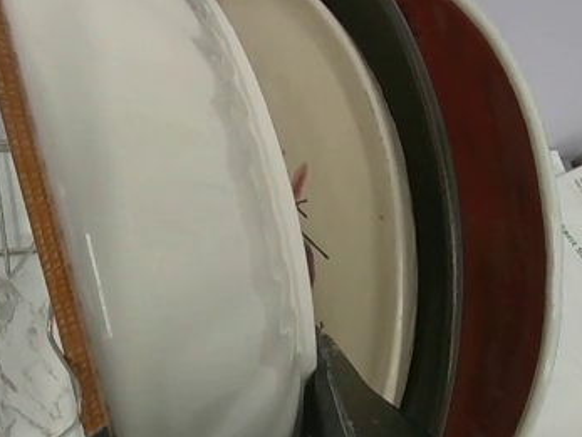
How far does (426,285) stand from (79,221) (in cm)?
9.7

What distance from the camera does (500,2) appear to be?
14.38 inches

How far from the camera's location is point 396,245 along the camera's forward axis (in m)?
0.156

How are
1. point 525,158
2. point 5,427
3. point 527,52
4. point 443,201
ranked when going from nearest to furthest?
point 443,201
point 525,158
point 5,427
point 527,52

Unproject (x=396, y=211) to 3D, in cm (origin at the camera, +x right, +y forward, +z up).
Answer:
(2.5, 15.8, 0.1)

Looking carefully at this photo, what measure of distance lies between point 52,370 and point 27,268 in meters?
0.055

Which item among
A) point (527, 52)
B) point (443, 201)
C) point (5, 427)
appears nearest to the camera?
point (443, 201)

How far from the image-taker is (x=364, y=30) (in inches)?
6.93

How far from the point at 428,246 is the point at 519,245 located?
31 mm

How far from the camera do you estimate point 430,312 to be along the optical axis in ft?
0.504

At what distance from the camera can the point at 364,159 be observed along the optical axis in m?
0.169

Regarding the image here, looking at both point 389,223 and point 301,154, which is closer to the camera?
point 389,223

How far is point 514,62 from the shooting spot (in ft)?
0.589

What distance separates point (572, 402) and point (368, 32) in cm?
33.8

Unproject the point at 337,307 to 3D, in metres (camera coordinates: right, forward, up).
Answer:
(0.012, 0.169, -0.023)

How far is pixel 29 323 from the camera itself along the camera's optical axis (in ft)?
1.038

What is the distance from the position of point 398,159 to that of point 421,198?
11 millimetres

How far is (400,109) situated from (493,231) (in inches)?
1.64

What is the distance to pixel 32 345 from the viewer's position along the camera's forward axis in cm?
31.2

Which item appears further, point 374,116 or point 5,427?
point 5,427

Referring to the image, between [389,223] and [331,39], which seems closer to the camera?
[389,223]

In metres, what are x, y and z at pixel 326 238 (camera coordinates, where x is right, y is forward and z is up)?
(0.009, 0.176, -0.006)

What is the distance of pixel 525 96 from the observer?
176mm
